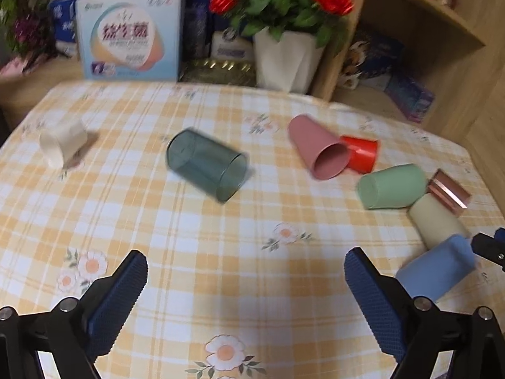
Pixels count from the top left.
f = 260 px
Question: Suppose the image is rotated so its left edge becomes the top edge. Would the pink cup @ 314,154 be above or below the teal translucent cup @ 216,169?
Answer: Below.

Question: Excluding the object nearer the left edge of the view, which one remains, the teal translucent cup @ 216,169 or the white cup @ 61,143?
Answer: The teal translucent cup.

